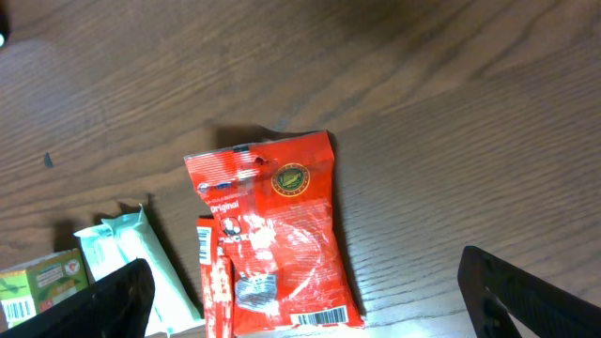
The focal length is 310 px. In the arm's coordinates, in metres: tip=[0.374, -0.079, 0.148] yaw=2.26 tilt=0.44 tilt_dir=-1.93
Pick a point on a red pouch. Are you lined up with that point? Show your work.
Red pouch: at (261, 182)
Spot straight below the gripper: (342, 201)
Error right in the picture ≈ -0.058 m
Error up in the picture ≈ 0.017 m
Picture right, in the arm's axes = (cos(yaw), sin(yaw)) = (cos(2.26), sin(2.26)) = (-0.636, 0.772)
Picture up, in the arm's axes = (-sin(yaw), cos(yaw)) = (-0.772, -0.636)
Move = error right × picture right + error up × picture up = -0.058 × (-0.636, 0.772) + 0.017 × (-0.772, -0.636) = (0.024, -0.056) m
Target = tip + move = (0.374, -0.079) + (0.024, -0.056) = (0.398, -0.135) m
Distance to move = √(0.024² + (-0.056)²) = 0.061 m
Lined up (within 0.02 m)? 0.061 ≥ 0.02, so no
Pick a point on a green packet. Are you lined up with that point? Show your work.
Green packet: at (38, 283)
Spot straight below the gripper: (342, 201)
Error right in the picture ≈ -0.267 m
Error up in the picture ≈ -0.079 m
Picture right, in the arm's axes = (cos(yaw), sin(yaw)) = (cos(2.26), sin(2.26)) = (-0.636, 0.772)
Picture up, in the arm's axes = (-sin(yaw), cos(yaw)) = (-0.772, -0.636)
Move = error right × picture right + error up × picture up = -0.267 × (-0.636, 0.772) + (-0.079) × (-0.772, -0.636) = (0.231, -0.156) m
Target = tip + move = (0.374, -0.079) + (0.231, -0.156) = (0.605, -0.235) m
Distance to move = √(0.231² + (-0.156)²) = 0.279 m
Lined up (within 0.02 m)? 0.279 ≥ 0.02, so no
